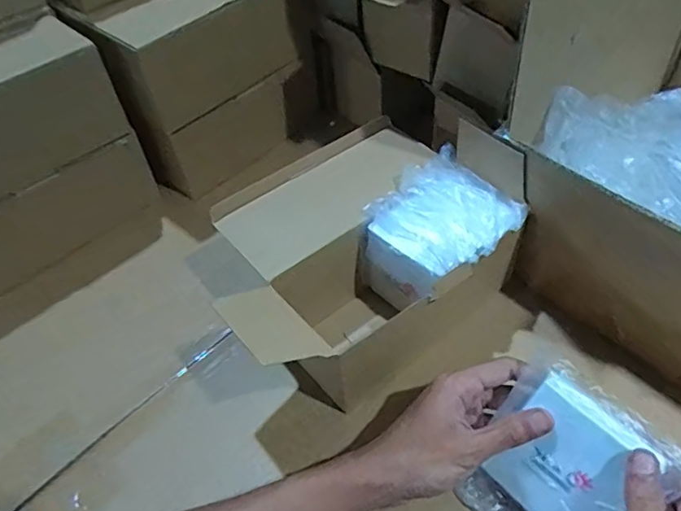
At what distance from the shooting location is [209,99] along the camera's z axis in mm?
575

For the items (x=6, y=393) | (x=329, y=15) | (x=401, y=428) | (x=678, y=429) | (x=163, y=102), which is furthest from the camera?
(x=329, y=15)

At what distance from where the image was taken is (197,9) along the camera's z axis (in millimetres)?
528

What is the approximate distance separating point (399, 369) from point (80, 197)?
14.26 inches

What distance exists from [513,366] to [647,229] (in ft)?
0.461

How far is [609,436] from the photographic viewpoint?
340mm

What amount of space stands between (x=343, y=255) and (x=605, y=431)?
24.4cm

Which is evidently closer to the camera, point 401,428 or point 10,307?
point 401,428

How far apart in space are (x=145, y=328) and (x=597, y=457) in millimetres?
404

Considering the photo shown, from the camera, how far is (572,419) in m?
0.352

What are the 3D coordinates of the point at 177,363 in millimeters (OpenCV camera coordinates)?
(-147, 98, 499)

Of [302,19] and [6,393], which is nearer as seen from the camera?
[6,393]

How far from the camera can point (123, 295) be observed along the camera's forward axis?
54.8 cm

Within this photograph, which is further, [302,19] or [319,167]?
[302,19]

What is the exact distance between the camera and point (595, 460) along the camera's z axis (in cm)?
34.5

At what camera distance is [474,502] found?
39.4cm

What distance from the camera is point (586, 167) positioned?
0.465 meters

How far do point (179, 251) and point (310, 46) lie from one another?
279mm

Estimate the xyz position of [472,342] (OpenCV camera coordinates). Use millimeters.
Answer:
(125, 82, 504)

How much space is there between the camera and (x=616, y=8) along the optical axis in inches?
17.32

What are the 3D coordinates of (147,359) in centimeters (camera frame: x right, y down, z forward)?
(-17.7, 9.6, 50.8)

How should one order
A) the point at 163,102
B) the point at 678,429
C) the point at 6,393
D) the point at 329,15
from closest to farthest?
the point at 678,429, the point at 6,393, the point at 163,102, the point at 329,15

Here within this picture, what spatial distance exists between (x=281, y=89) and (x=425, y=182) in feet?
0.856
